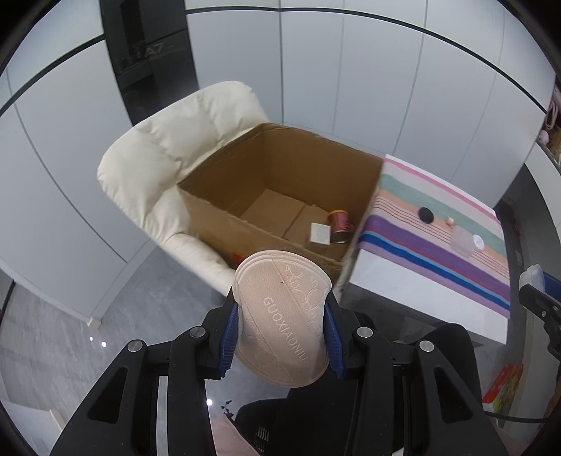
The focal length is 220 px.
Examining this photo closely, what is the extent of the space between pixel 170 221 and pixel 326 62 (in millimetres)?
1337

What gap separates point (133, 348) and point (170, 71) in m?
0.994

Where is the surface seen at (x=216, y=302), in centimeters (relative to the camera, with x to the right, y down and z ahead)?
(-26.4, 27.0, 85.7)

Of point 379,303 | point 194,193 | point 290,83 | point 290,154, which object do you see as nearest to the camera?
point 194,193

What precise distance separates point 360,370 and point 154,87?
99.0cm

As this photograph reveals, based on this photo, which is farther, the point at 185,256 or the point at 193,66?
the point at 193,66

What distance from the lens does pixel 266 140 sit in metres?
0.497

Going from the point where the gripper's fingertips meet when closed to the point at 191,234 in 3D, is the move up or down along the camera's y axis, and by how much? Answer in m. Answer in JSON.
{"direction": "up", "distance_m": 0.044}

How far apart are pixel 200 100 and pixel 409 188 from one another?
0.668 metres

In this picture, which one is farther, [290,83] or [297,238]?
[290,83]

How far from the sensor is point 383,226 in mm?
499

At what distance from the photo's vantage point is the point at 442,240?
1.551 feet

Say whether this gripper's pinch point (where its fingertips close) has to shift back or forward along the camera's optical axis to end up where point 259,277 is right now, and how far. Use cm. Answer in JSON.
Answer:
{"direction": "back", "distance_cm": 3.3}

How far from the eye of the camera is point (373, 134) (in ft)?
4.091

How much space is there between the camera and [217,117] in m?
0.515

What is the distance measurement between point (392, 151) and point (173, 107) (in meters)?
1.366

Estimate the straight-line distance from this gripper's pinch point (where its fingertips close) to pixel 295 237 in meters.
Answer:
0.404

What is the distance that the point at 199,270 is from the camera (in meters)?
0.373

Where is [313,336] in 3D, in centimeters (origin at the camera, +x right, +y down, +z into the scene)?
(1.7, 4.7, 9.5)

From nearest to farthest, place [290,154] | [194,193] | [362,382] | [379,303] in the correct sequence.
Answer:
1. [362,382]
2. [194,193]
3. [379,303]
4. [290,154]

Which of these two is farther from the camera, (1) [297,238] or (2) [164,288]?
(2) [164,288]

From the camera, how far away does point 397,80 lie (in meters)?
0.865

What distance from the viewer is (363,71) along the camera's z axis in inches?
36.90

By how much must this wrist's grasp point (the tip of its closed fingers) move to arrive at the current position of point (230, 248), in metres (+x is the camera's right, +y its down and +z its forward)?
(-0.089, -0.017, 0.260)

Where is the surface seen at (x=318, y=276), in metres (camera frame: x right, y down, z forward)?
(0.019, 0.018, 0.102)

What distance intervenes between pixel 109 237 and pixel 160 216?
578 mm

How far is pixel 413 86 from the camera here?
0.834m
